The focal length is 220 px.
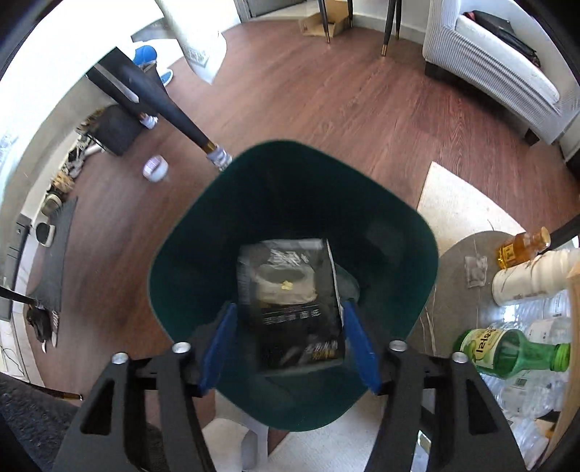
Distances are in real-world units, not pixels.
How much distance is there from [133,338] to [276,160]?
0.58m

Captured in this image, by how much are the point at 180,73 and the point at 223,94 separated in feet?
1.88

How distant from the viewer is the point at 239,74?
73.9cm

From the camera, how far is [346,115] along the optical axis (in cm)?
57.2

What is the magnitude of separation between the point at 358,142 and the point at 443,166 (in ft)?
0.83

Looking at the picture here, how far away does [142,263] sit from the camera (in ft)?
1.71

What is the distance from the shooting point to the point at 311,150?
20.2cm

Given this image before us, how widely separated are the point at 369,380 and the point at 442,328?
28.4 centimetres

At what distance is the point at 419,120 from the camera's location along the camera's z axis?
0.54m

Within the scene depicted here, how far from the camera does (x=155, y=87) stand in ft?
0.94

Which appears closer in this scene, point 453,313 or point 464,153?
point 453,313

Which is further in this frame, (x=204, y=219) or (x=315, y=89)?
(x=315, y=89)

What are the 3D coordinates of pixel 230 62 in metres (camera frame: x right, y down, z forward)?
(-0.295, -0.913, 0.808)

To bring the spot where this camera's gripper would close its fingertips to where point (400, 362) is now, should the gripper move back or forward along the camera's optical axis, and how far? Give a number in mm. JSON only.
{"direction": "back", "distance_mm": 65}

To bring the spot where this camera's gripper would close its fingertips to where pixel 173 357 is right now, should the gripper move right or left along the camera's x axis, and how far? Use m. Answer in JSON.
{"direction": "left", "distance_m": 0.043}

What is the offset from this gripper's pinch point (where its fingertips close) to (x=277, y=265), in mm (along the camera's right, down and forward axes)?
(-8, -24, 2)

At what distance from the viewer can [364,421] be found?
0.33 metres

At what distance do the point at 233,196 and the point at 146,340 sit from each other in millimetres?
483

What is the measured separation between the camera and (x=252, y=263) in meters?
0.13

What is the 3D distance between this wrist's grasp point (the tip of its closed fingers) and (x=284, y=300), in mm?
8

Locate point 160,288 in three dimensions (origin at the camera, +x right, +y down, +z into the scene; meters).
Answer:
(-0.127, 0.043, 0.190)

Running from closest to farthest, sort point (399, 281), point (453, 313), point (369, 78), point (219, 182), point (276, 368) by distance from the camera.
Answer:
point (276, 368) < point (219, 182) < point (399, 281) < point (453, 313) < point (369, 78)

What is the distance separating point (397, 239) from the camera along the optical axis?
21.6 centimetres

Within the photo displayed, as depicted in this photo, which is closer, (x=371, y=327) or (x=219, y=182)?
(x=371, y=327)

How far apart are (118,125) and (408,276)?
40.95 inches

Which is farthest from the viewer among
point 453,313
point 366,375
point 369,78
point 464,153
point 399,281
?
point 369,78

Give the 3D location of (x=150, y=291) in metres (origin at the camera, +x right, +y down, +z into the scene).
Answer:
(-0.130, 0.044, 0.176)
